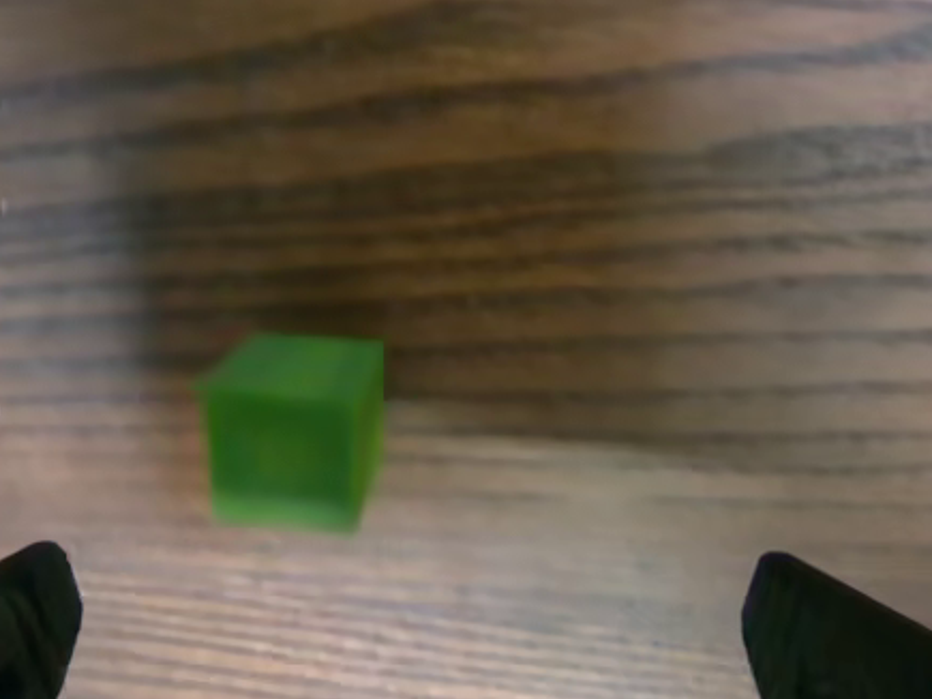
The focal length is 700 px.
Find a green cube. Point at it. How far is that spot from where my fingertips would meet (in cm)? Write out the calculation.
Where the fingertips would meet: at (408, 587), depth ≈ 9.9 cm
Green cube: at (294, 427), depth ≈ 11.2 cm
Ahead = object depth − fingertip depth = 11.2 − 9.9 = 1.3 cm
Right of the fingertips ≈ -1.8 cm
Down from the fingertips ≈ -2.2 cm
Distance = √(ahead² + right² + down²) = √(1.3² + (-1.8)² + (-2.2)²) = 3.1 cm
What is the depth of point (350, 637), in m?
0.16
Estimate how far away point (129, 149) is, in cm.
12.5
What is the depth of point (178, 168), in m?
0.12
